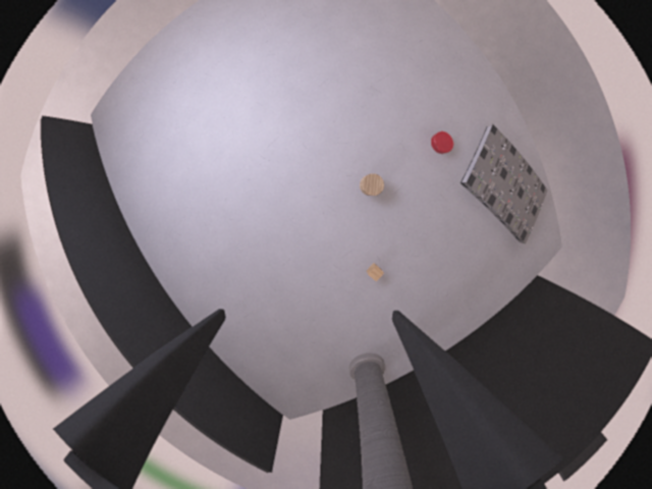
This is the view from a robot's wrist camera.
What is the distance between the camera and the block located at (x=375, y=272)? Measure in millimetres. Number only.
426

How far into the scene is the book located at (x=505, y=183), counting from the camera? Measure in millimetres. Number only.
379

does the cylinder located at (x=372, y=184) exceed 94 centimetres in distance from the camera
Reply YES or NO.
NO

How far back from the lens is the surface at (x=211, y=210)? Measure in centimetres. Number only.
42.8

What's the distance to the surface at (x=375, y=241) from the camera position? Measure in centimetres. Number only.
43.7

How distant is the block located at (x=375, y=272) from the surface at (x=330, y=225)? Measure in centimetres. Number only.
12.5

